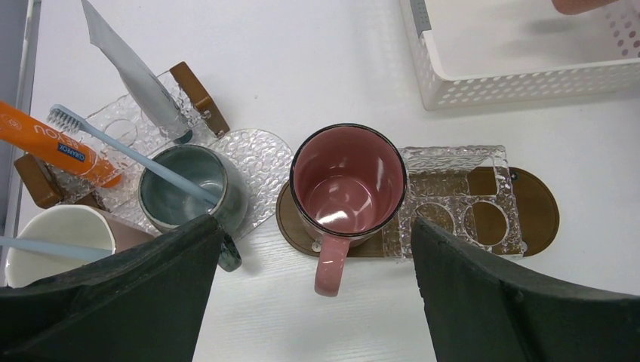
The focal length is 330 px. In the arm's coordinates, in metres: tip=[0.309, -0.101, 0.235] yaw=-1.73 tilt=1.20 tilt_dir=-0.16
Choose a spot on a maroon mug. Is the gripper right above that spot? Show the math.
Maroon mug: at (347, 176)
Going straight down, the gripper lands at: (317, 246)
Offset right in the picture ≈ 0.027 m
Offset up in the picture ≈ 0.083 m
Picture right, in the arm's axes = (cos(yaw), sin(yaw)) = (cos(-1.73), sin(-1.73)) = (-0.159, -0.987)
Picture up, in the arm's axes = (-sin(yaw), cos(yaw)) = (0.987, -0.159)
Move = offset right * picture right + offset up * picture up = 0.027 * (-0.159, -0.987) + 0.083 * (0.987, -0.159) = (0.078, -0.040) m
Goal = tip + move = (0.309, -0.101) + (0.078, -0.040) = (0.387, -0.141) m
Distance to move = sqrt(0.078^2 + (-0.040)^2) = 0.088 m
Lined up (within 0.02 m)? 0.088 >= 0.02, so no
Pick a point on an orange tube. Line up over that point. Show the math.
Orange tube: at (25, 132)
Going straight down, the gripper lands at: (317, 246)
Offset right in the picture ≈ -0.236 m
Offset up in the picture ≈ 0.087 m
Picture right, in the arm's axes = (cos(yaw), sin(yaw)) = (cos(-1.73), sin(-1.73)) = (-0.159, -0.987)
Picture up, in the arm's axes = (-sin(yaw), cos(yaw)) = (0.987, -0.159)
Move = offset right * picture right + offset up * picture up = -0.236 * (-0.159, -0.987) + 0.087 * (0.987, -0.159) = (0.123, 0.219) m
Goal = tip + move = (0.309, -0.101) + (0.123, 0.219) = (0.432, 0.118) m
Distance to move = sqrt(0.123^2 + 0.219^2) = 0.251 m
Lined up before moving (within 0.02 m)? 0.251 >= 0.02, so no
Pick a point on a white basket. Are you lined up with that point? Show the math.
White basket: at (500, 50)
Going straight down, the gripper lands at: (317, 246)
Offset right in the picture ≈ 0.241 m
Offset up in the picture ≈ 0.282 m
Picture right, in the arm's axes = (cos(yaw), sin(yaw)) = (cos(-1.73), sin(-1.73)) = (-0.159, -0.987)
Picture up, in the arm's axes = (-sin(yaw), cos(yaw)) = (0.987, -0.159)
Move = offset right * picture right + offset up * picture up = 0.241 * (-0.159, -0.987) + 0.282 * (0.987, -0.159) = (0.240, -0.283) m
Goal = tip + move = (0.309, -0.101) + (0.240, -0.283) = (0.549, -0.384) m
Distance to move = sqrt(0.240^2 + (-0.283)^2) = 0.371 m
Lined up (within 0.02 m)? 0.371 >= 0.02, so no
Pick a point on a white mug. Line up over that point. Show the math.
White mug: at (81, 225)
Going straight down, the gripper lands at: (317, 246)
Offset right in the picture ≈ -0.205 m
Offset up in the picture ≈ 0.019 m
Picture right, in the arm's axes = (cos(yaw), sin(yaw)) = (cos(-1.73), sin(-1.73)) = (-0.159, -0.987)
Picture up, in the arm's axes = (-sin(yaw), cos(yaw)) = (0.987, -0.159)
Move = offset right * picture right + offset up * picture up = -0.205 * (-0.159, -0.987) + 0.019 * (0.987, -0.159) = (0.051, 0.199) m
Goal = tip + move = (0.309, -0.101) + (0.051, 0.199) = (0.360, 0.098) m
Distance to move = sqrt(0.051^2 + 0.199^2) = 0.205 m
Lined up before moving (within 0.02 m)? 0.205 >= 0.02, so no
